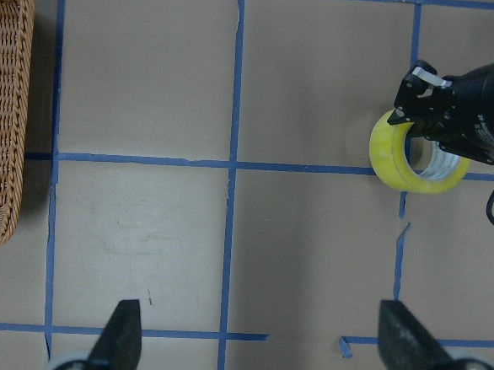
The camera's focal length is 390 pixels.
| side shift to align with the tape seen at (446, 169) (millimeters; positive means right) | 256 |
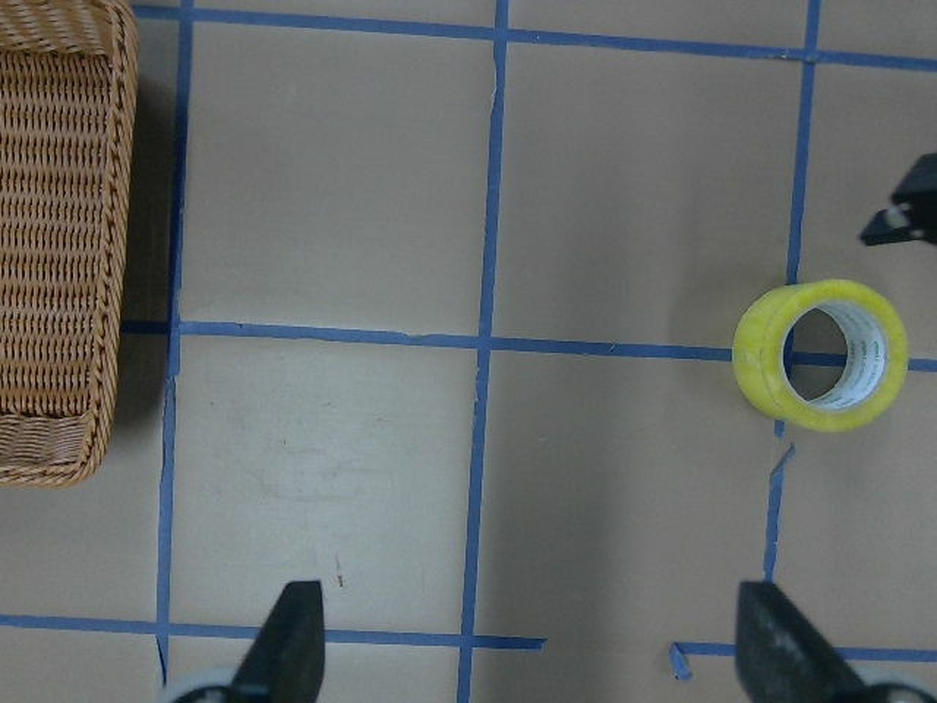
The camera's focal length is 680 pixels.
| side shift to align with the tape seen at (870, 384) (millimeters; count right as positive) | 280 |
